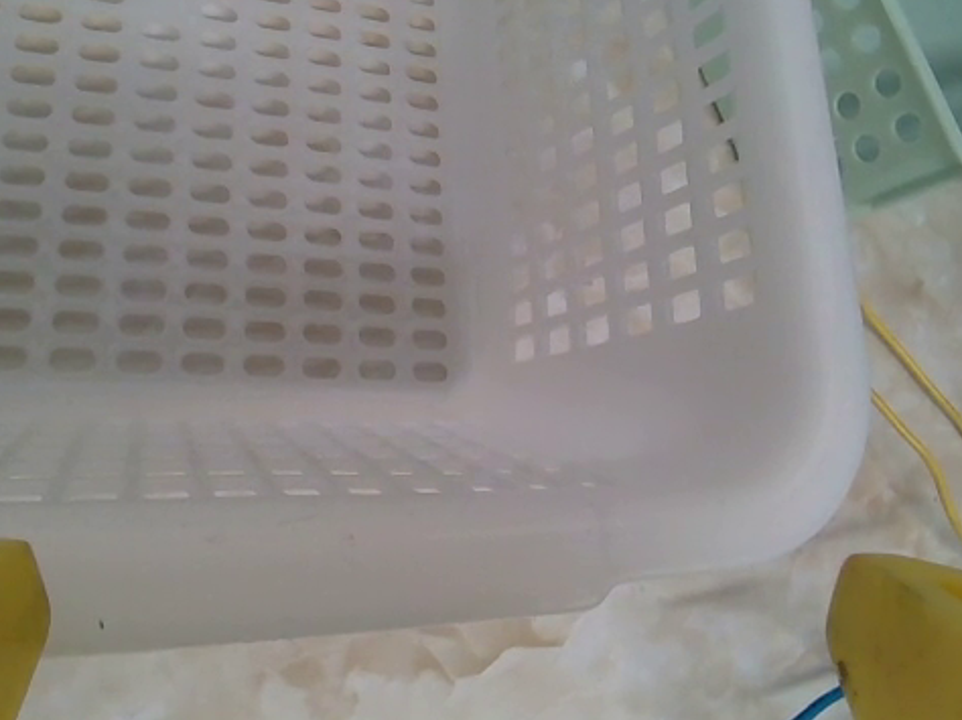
1. Assume the gripper stays where it is. Does the white basket @ (317, 218) need to move right to align with it?
Yep.
2. Is 0.2 meters of forward travel enough to carry the fingertips beyond the point where they line up with the white basket @ (317, 218)?
Yep.
